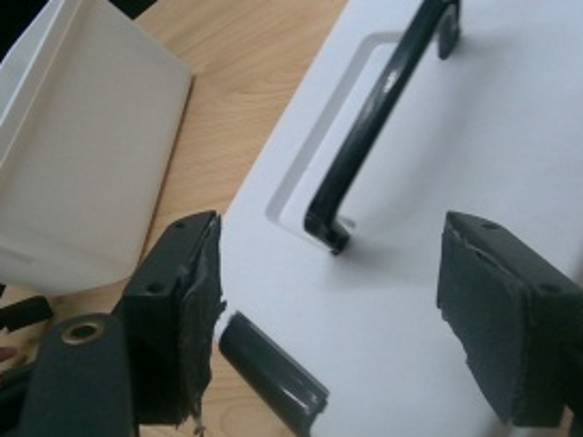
Checking: how far is the lid @ (526,144) from my camera right now? Report lengths in centimeters. Digits only. -> 15.7
Who is nearer to the camera, point (474,418) or point (316,129)? -> point (474,418)
So how far away from us is point (50,307) in this picture? Report lengths in centimeters. Digits only. -> 43.4
Depth difference? point (65,204) vs. point (337,345). Report lengths in centimeters. Digits only. -> 14.5
How far is it from the lid @ (526,144) over to point (474,418)? Report lengths in centimeters. Digits only. -> 9.0
Say how far point (316,129) is from point (7,140). Report lengths in centimeters. Digits only. -> 19.9
